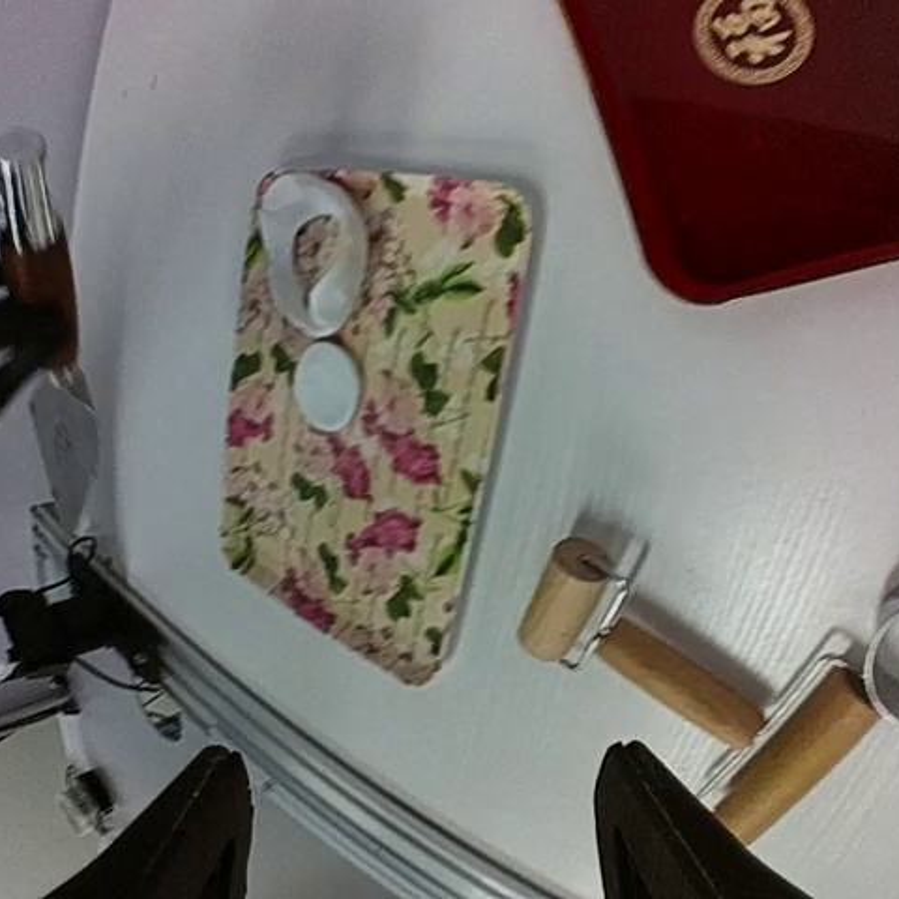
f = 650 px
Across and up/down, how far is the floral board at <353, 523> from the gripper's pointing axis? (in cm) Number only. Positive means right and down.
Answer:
[-4.9, 13.6]
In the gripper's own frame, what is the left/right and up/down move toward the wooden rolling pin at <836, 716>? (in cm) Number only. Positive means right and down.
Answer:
[17.4, 11.5]
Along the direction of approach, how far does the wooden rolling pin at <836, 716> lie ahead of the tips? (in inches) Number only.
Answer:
3.4
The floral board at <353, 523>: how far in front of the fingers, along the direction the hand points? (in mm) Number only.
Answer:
283
